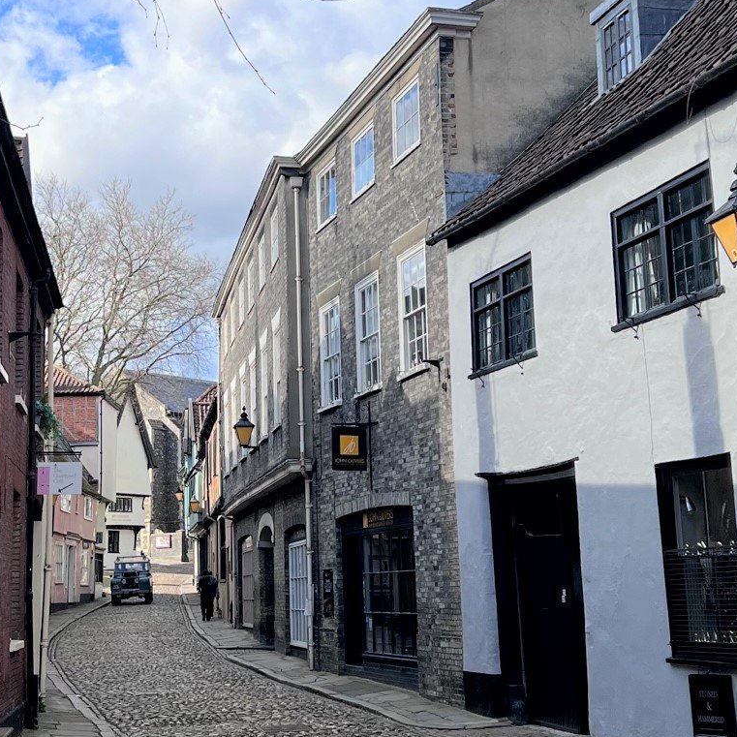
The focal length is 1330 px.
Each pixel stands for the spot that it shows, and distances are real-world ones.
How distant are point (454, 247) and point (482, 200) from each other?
77cm

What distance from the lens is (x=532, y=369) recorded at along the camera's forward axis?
586 inches

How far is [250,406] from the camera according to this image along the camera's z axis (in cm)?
3110

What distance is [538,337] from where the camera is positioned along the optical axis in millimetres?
14718

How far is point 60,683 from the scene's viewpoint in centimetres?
2141

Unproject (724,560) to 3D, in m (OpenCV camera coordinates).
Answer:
(3.02, 1.63, 11.67)

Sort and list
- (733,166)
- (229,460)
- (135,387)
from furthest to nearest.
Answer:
(135,387) > (229,460) > (733,166)

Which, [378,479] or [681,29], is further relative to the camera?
[378,479]

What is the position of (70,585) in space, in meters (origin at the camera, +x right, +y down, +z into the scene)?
(-11.25, 8.19, 49.59)

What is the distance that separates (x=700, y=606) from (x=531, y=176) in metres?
5.28

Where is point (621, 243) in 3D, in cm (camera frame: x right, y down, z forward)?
(246, -122, 1330)

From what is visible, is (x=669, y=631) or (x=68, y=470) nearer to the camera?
(x=669, y=631)

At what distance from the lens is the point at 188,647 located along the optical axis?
96.7 ft

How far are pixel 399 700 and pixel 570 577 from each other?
4.12 meters

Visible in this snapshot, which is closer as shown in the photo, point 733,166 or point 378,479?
point 733,166

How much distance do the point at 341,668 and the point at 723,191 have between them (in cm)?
1225

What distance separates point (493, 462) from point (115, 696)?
7.08 meters

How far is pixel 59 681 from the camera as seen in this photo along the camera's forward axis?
856 inches

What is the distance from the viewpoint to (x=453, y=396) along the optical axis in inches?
666

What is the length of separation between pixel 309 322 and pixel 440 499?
715 centimetres

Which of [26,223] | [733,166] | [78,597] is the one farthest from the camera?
[78,597]

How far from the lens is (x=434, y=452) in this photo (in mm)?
17643

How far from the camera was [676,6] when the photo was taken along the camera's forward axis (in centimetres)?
1604
